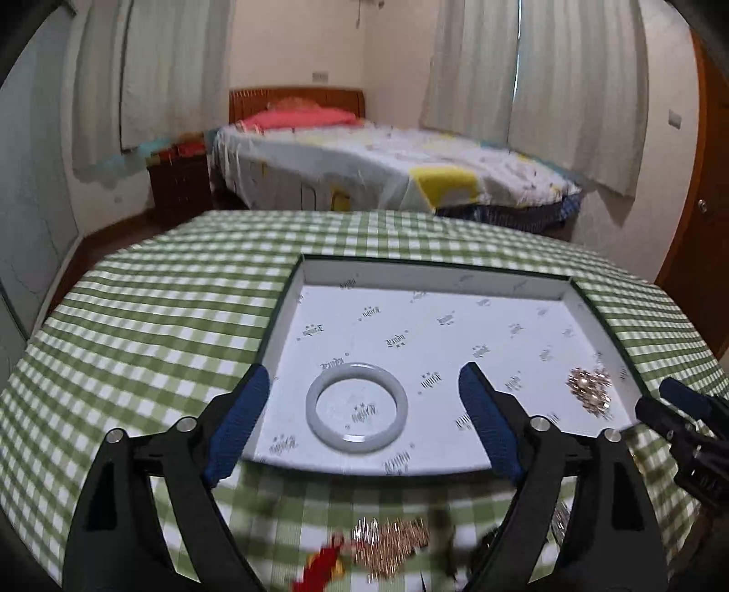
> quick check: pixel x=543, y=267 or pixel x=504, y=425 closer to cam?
pixel x=504, y=425
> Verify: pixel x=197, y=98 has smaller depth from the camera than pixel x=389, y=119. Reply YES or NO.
YES
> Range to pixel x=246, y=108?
around 1.789 m
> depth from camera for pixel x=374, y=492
around 0.135 m
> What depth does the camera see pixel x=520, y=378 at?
around 0.206 m
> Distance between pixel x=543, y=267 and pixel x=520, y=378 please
around 0.240 m
